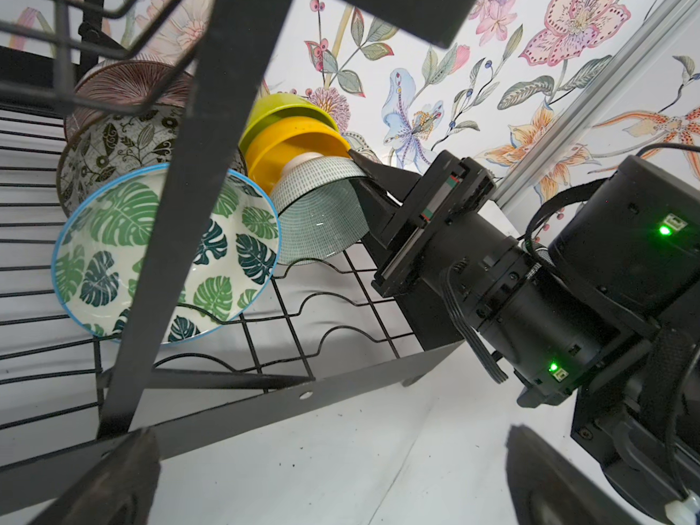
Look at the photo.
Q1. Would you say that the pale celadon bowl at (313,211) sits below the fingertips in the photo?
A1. no

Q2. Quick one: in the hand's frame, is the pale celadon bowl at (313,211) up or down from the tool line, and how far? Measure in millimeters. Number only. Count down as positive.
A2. 35

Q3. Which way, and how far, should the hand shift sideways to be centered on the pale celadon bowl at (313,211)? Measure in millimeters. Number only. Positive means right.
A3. -14

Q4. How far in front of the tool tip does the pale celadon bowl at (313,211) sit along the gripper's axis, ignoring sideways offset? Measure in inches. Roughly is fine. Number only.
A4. 10

